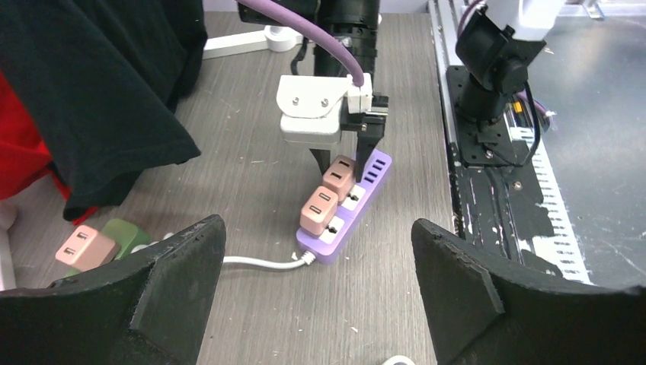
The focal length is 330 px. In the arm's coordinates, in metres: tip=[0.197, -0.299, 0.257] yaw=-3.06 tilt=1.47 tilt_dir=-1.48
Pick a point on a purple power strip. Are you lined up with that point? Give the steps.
Purple power strip: pixel (326, 245)
Where the gripper would land, going straight down: (340, 327)
Gap right in the image ≈ -0.012 m
Gap up in the image ≈ 0.079 m
Image right, in the arm's axes = (cos(yaw), sin(yaw)) = (cos(-3.06), sin(-3.06)) = (-0.997, -0.082)
Image up, in the arm's axes = (-sin(yaw), cos(yaw)) = (0.082, -0.997)
Move = gap right × image right + gap up × image up = -0.012 × (-0.997, -0.082) + 0.079 × (0.082, -0.997) = (0.018, -0.078) m
Target = tip + move = (0.197, -0.299) + (0.018, -0.078) = (0.215, -0.377) m
Length of the move = √(0.018² + (-0.078)²) = 0.080 m
Lined up (within 0.02 m)? 0.080 ≥ 0.02, so no
